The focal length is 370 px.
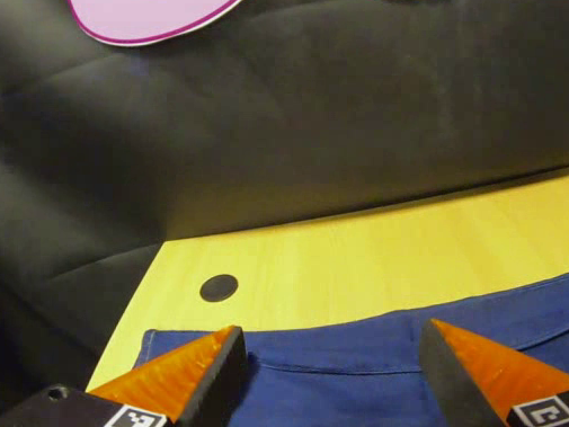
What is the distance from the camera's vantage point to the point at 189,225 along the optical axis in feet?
1.84

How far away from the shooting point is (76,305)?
68.3 cm

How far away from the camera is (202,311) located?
1.463 ft

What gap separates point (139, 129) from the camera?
44.4 cm

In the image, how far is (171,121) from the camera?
437 millimetres

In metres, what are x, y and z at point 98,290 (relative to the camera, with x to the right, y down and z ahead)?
(-0.380, 0.182, 0.653)

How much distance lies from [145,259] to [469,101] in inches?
23.49

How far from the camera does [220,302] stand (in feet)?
1.49

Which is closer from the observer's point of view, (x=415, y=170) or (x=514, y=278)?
(x=514, y=278)

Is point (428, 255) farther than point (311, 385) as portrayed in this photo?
Yes

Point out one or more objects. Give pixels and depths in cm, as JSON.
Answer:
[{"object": "table", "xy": [397, 241], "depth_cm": 46.8}, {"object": "jeans", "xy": [374, 407], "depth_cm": 26.6}, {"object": "small square black-and-white coded markers", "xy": [135, 421], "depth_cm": 7.3}]

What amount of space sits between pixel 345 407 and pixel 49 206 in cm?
56.0

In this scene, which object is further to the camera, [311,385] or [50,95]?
[50,95]

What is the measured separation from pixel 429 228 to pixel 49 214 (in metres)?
0.62

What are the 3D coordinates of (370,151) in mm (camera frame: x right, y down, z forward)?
(114, -94, 466)

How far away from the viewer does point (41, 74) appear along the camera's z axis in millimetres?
385

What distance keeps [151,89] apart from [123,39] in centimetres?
8.2

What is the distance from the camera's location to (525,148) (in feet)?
1.48
